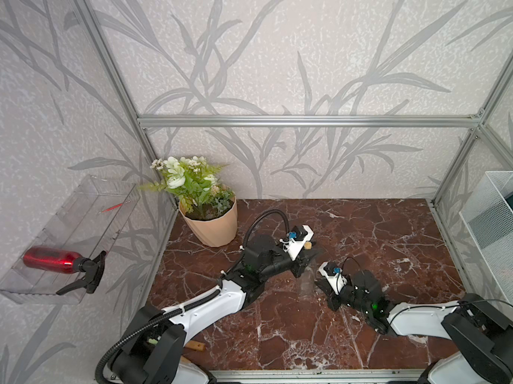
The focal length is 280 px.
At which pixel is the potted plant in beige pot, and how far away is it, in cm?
(209, 209), 103.7 cm
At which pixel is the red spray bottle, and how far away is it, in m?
(52, 259), 0.558 m
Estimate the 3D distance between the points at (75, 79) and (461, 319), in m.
1.045
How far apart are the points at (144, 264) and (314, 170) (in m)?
0.764
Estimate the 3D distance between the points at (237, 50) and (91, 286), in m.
0.730
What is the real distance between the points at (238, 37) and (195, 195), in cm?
49.8
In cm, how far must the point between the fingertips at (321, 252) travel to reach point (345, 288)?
12.2
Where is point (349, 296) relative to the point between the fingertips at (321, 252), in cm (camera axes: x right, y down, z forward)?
7.8, 11.9, -1.9
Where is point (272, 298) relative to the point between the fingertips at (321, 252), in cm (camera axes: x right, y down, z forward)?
-15.0, 17.5, 16.3
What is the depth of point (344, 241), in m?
1.098
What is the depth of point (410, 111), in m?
0.964
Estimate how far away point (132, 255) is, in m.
0.976
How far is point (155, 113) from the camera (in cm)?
95.3
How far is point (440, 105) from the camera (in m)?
0.947
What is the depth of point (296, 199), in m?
1.244
